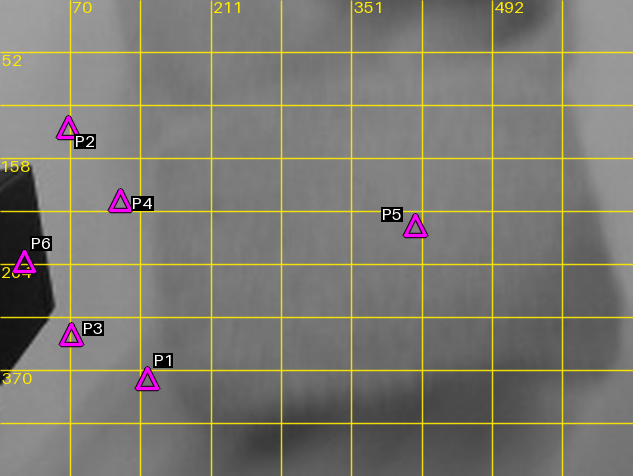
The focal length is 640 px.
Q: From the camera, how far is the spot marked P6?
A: The spot marked P6 sits about 79 millimeters away.
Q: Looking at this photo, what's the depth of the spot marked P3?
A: That's 134 millimeters.
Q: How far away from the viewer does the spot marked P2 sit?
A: It's roughly 149 millimeters from the lens.
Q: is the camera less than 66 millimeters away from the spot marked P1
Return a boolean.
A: False
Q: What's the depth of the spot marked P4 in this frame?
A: 144 millimeters or so.
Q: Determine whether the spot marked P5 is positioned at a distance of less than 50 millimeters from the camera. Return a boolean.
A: False
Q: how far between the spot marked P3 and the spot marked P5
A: I'd say 77 millimeters.
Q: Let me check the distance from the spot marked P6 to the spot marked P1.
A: It comes to 58 millimeters.
